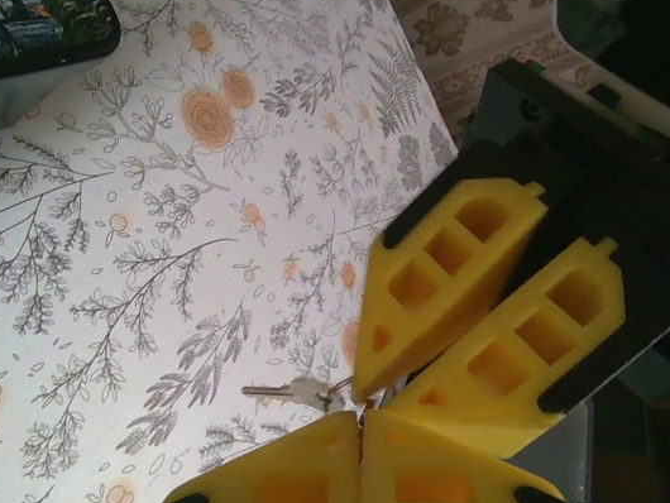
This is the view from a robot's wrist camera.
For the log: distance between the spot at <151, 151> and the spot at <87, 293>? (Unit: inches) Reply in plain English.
The 3D distance between the spot at <151, 151> and the spot at <87, 293> comes to 3 in.
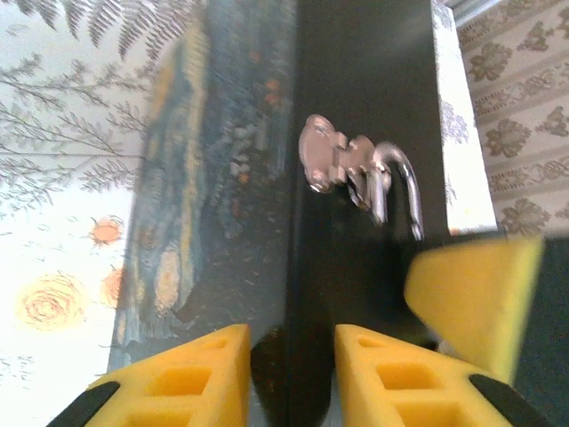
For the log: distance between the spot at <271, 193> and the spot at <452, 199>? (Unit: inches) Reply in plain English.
The 3D distance between the spot at <271, 193> and the spot at <452, 199> comes to 18 in.
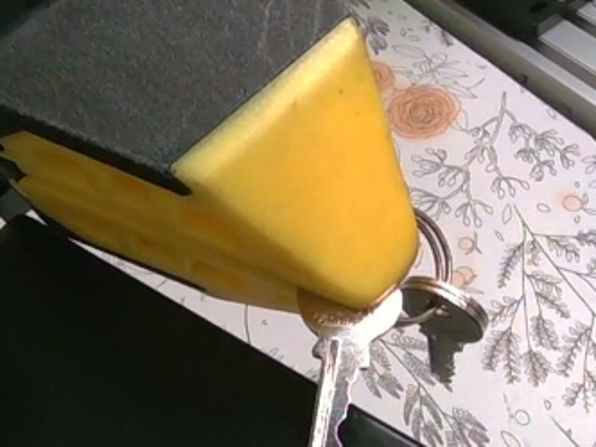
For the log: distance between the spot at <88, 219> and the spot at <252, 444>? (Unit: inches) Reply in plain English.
The 3D distance between the spot at <88, 219> and the spot at <252, 444> comes to 2 in.
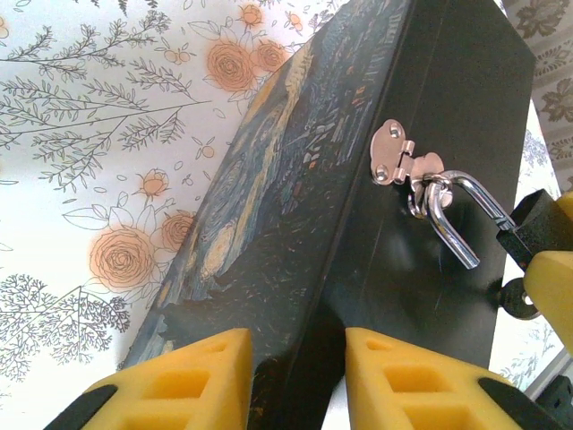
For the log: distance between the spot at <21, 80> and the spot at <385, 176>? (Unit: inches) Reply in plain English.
The 3D distance between the spot at <21, 80> and the spot at <385, 176> comes to 9 in.
